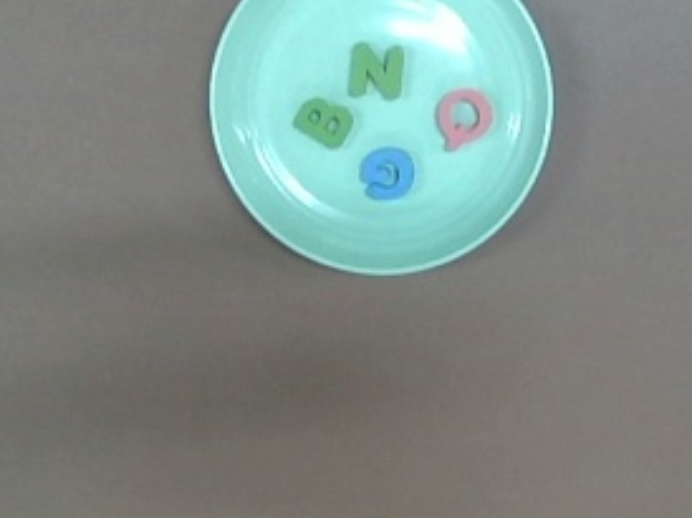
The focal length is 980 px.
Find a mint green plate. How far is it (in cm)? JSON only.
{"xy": [382, 84], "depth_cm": 58.2}
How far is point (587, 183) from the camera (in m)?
0.594
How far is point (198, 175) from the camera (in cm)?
59.6
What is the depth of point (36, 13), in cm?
58.2
